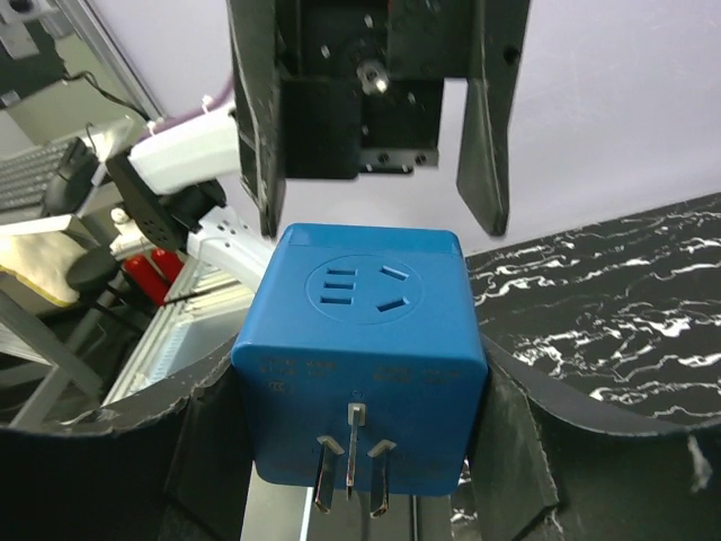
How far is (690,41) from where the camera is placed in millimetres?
600

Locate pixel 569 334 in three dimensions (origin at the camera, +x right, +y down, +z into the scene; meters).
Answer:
(0.266, 0.076, 0.570)

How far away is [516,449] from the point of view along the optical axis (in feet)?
0.28

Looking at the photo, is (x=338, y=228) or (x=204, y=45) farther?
(x=204, y=45)

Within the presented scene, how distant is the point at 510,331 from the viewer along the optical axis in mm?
609

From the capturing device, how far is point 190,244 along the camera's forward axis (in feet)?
1.65

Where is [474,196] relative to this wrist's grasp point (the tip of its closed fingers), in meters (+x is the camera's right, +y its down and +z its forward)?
(0.048, -0.053, 0.038)

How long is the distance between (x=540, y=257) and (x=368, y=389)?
659 millimetres

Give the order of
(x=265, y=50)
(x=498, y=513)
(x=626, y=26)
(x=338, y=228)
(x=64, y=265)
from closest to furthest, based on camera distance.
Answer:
(x=498, y=513) → (x=338, y=228) → (x=265, y=50) → (x=626, y=26) → (x=64, y=265)

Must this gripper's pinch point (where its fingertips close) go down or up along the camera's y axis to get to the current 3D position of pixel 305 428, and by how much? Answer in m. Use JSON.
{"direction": "down", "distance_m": 0.020}

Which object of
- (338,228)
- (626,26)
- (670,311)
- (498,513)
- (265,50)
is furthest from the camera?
(626,26)

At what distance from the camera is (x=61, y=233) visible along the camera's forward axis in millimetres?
2043

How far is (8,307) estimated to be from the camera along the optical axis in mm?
1929

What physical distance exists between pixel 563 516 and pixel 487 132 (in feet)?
0.47

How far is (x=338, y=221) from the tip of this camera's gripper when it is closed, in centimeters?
68.7

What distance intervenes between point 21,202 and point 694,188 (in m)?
1.05

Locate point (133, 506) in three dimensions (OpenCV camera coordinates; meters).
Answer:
(-0.033, 0.033, 0.063)

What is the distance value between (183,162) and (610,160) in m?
0.65

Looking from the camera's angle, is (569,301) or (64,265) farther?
(64,265)

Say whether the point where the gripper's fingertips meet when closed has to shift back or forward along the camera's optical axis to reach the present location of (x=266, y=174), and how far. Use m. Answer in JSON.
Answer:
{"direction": "forward", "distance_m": 0.021}

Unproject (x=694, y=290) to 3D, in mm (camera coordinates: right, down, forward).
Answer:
(417, 19, 552)

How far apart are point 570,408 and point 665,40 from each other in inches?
28.88

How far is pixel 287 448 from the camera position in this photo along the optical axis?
117 mm

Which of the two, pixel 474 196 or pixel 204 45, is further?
pixel 204 45

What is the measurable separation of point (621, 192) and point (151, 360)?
916mm

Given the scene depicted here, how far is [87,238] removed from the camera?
86.27 inches

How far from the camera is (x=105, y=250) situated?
2062 millimetres
